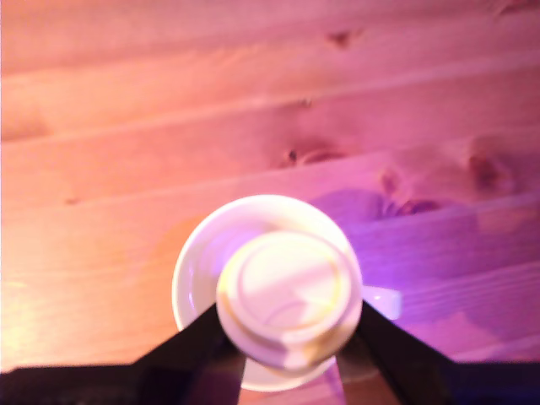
distance camera the capsule at (287,295)
Answer in inches.
=> Approximately 3in.
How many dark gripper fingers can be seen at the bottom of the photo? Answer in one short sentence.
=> There are two dark gripper fingers.
Estimate the camera's range to the coffee cup at (198,270). Answer in inches.
=> Close to 6in.
How much greater is the camera distance to the point at (515,171) than to the point at (180,389)? Answer in inches.
=> By about 7in.
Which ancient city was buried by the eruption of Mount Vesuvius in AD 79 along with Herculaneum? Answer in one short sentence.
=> The city was Pompeii.
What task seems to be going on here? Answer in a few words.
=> Moving a pale object over a cup
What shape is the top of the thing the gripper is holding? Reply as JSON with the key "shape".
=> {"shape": "round"}
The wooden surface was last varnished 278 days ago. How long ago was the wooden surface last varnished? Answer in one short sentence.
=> It was last varnished 278 days ago.
If I drew a straight line from the coffee cup at (198,270) to the point at (451,150), how long would it be? Answer in inches.
=> About 7in.
